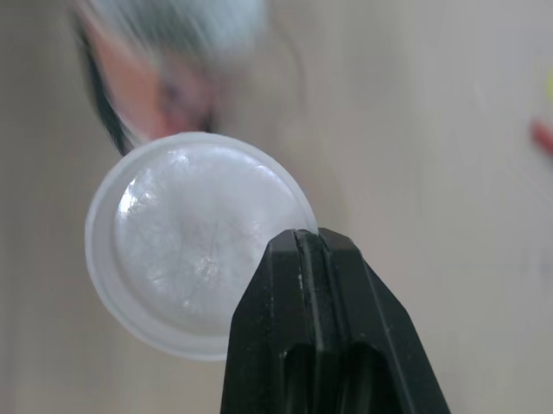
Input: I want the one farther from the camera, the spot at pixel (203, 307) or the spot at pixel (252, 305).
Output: The spot at pixel (203, 307)
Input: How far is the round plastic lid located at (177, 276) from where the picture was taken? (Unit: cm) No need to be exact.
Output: ~12 cm
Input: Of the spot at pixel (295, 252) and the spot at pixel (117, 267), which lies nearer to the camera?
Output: The spot at pixel (295, 252)
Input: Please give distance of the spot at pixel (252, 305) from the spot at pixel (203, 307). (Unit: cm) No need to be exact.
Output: ~6 cm
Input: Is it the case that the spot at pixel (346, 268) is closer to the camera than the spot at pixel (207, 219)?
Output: Yes
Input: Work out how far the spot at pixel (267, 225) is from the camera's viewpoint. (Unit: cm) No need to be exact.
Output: ~12 cm
